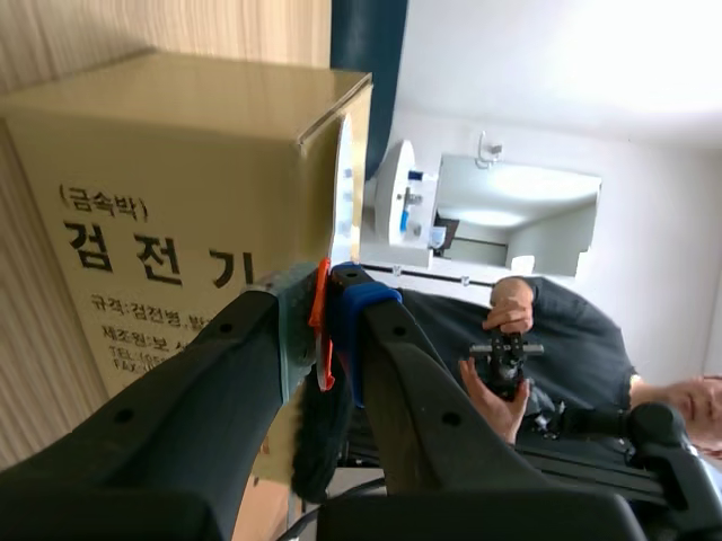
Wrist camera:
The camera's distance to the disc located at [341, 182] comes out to 14.3cm.
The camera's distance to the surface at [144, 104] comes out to 13.9cm.
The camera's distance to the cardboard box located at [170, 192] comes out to 13.8cm.
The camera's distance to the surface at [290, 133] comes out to 12.5cm.
